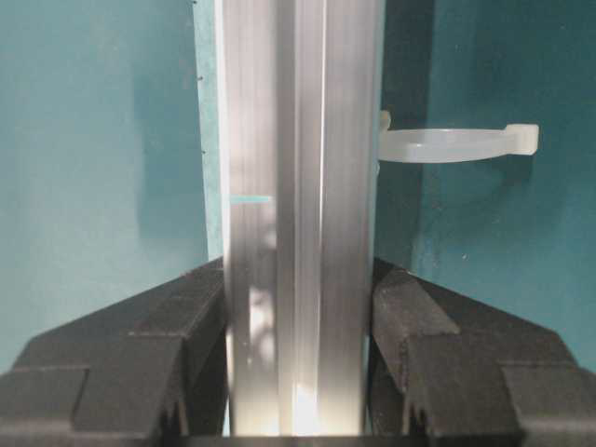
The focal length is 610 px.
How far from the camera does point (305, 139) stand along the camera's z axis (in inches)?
4.28

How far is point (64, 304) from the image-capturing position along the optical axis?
0.18 metres

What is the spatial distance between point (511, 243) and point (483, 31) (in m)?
0.06

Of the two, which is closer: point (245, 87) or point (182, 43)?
point (245, 87)

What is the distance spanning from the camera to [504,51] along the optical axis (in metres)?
0.16

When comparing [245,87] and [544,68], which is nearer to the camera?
[245,87]

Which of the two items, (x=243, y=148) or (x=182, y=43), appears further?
(x=182, y=43)

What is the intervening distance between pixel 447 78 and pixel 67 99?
0.327 feet

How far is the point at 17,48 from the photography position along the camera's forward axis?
153mm

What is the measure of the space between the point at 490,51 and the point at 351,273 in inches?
3.21

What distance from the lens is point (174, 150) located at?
0.536ft

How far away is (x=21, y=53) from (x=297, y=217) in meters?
0.09

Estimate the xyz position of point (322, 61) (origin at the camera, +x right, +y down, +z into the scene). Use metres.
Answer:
(0.005, -0.030, 0.106)

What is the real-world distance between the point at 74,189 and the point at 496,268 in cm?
12.3

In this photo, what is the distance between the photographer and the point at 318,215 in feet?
0.36

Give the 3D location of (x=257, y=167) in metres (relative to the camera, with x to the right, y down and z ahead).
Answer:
(-0.007, -0.012, 0.109)

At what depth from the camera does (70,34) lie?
6.00 inches

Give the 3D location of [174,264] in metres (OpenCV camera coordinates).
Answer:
(-0.035, 0.009, 0.175)

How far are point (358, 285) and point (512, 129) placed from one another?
0.240 ft

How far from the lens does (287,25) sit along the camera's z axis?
0.344 ft

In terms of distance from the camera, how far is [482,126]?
16.5 cm
